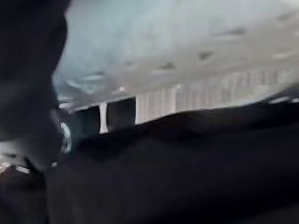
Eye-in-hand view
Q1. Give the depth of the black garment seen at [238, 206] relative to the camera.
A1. 11.4cm

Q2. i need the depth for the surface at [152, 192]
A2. 11.5cm

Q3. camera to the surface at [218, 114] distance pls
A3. 11.7cm

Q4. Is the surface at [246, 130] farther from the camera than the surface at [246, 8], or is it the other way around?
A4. the surface at [246, 130]

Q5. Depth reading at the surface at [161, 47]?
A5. 7.4cm

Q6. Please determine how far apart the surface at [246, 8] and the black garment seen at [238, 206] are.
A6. 7.5cm

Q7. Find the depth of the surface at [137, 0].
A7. 6.6cm

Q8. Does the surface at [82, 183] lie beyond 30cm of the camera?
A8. no

